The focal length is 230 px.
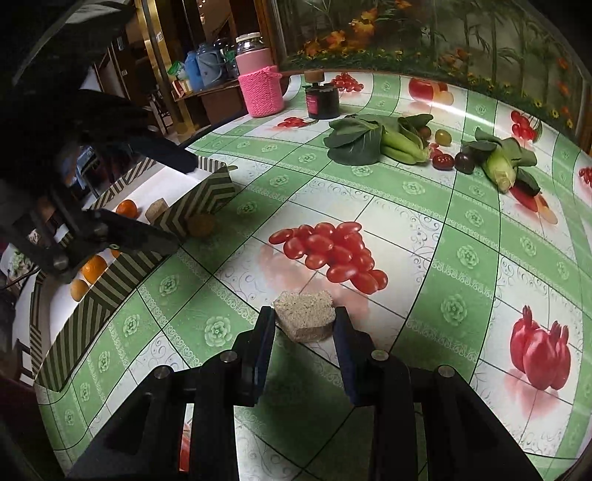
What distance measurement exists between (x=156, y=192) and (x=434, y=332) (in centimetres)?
35.6

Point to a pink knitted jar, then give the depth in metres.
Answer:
[261, 87], 0.339 metres

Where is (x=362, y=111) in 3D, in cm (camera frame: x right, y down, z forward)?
(11.1, -26.3, 35.0)

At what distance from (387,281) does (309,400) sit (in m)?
0.09

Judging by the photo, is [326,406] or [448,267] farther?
[448,267]

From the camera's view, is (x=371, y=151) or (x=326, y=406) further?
(x=371, y=151)

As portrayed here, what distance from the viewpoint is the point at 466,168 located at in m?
0.20

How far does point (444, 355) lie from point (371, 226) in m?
0.11

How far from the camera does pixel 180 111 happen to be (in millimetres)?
1603

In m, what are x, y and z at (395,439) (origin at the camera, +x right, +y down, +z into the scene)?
(0.023, 0.045, 0.038)

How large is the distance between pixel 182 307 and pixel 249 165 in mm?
190

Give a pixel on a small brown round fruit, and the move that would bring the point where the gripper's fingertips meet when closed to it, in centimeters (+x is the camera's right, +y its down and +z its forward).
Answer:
(201, 225), offset (-8.8, -6.2, 5.3)

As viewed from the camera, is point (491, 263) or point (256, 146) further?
point (256, 146)

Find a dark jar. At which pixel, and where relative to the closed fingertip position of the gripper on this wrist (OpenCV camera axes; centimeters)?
(322, 98), offset (3.2, -29.1, 17.8)

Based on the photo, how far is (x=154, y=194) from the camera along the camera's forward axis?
268mm

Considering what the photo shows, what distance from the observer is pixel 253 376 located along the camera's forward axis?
70 mm

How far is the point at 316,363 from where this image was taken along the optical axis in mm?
118

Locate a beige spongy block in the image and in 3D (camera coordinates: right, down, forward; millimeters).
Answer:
(305,313), at (2, 29, 108)

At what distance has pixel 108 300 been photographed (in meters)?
0.14

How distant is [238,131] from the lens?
0.36 m

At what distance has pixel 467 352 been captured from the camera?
0.10 m
